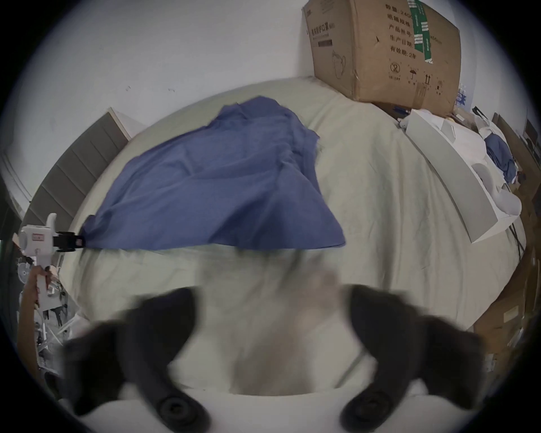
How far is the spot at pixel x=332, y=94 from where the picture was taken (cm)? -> 42.7 centimeters.
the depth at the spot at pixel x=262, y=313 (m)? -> 0.130 meters.
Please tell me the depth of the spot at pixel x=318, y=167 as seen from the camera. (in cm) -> 21.8 centimeters.
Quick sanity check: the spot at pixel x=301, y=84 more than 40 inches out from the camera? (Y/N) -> N.
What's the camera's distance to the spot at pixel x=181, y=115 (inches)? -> 26.6 inches.
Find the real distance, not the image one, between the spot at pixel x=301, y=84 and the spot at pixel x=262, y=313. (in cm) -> 84.4 centimeters.
